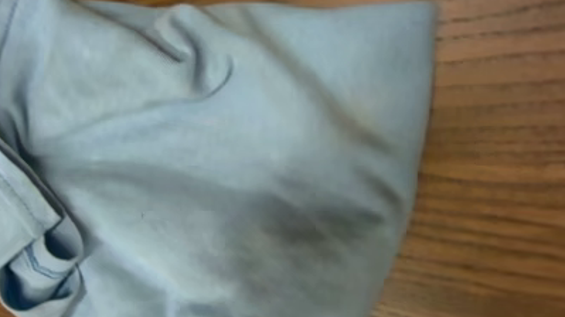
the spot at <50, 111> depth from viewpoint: 0.205 meters
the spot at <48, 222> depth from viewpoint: 0.188 meters
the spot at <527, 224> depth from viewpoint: 0.194 meters
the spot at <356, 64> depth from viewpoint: 0.195 meters
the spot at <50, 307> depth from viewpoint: 0.199 meters
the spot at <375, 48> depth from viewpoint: 0.194 meters
